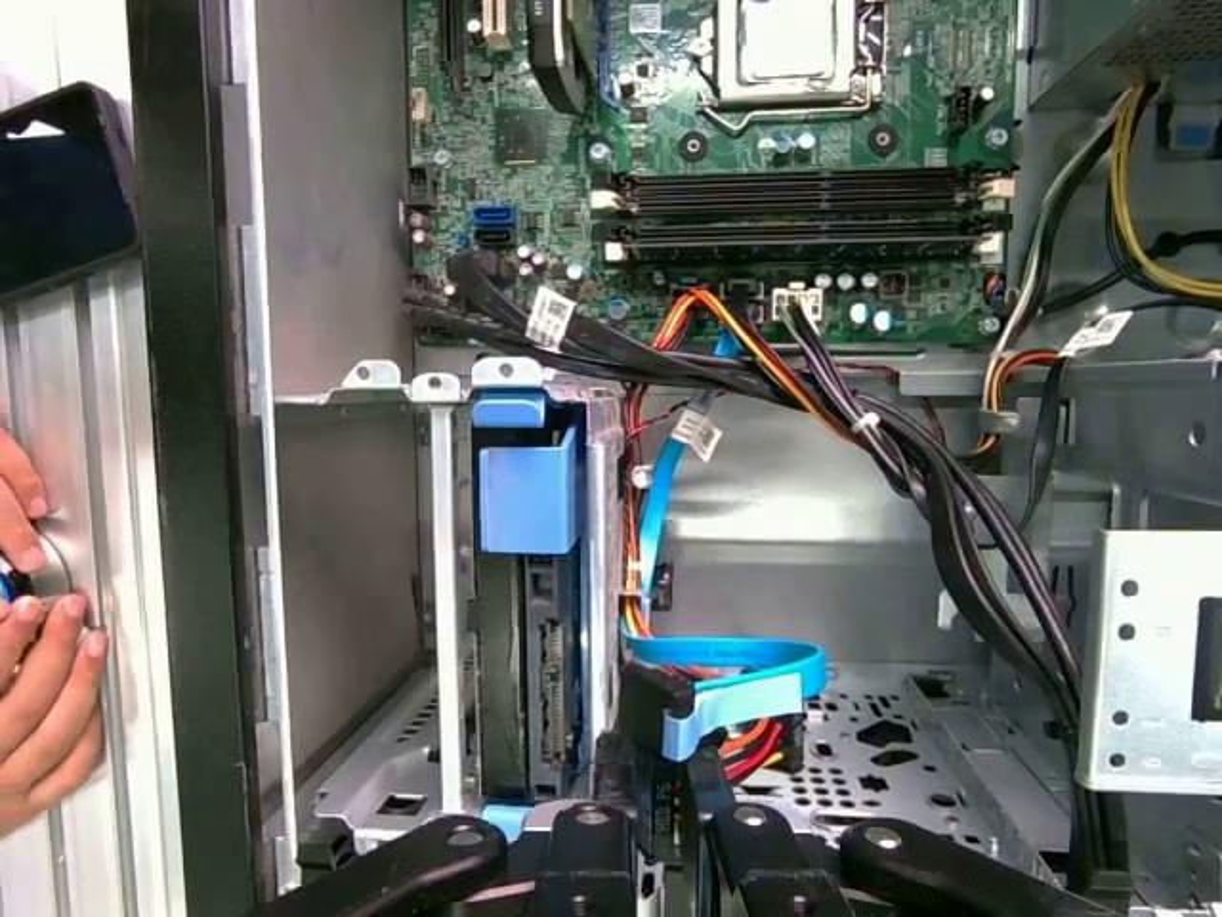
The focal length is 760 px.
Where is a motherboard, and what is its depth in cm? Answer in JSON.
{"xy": [774, 153], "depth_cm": 30.2}
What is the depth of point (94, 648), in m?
0.37
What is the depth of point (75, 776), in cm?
37.2
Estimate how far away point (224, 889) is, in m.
0.19
